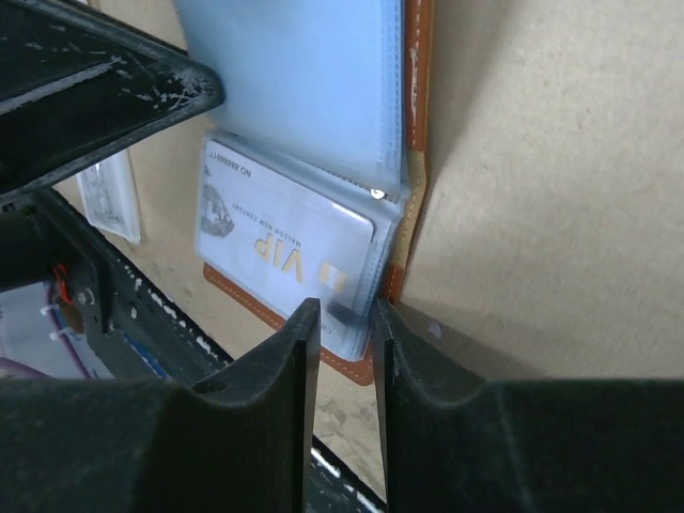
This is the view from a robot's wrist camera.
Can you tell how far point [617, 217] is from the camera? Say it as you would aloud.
Ten centimetres.
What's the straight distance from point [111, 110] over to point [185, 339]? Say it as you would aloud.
Sixteen centimetres.
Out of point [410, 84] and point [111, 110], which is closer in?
Point [410, 84].
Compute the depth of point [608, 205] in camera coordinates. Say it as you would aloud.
Ten centimetres.
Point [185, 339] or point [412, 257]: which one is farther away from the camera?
Point [185, 339].
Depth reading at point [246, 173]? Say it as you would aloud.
Sixteen centimetres.
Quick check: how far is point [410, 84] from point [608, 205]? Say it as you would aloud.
Six centimetres.
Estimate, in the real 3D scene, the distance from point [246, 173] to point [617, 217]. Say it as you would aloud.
Twelve centimetres.
